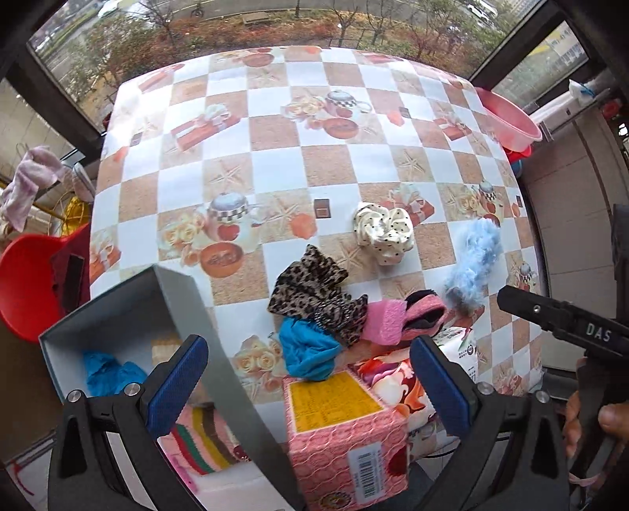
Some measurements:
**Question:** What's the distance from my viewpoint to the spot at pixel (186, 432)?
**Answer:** Roughly 21.6 centimetres

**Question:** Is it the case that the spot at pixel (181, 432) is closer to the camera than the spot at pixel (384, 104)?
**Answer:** Yes

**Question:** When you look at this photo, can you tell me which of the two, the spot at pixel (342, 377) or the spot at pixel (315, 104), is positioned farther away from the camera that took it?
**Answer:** The spot at pixel (315, 104)

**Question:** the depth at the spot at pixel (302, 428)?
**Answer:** Roughly 14.3 centimetres

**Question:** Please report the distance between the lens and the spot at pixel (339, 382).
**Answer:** Roughly 21.7 centimetres

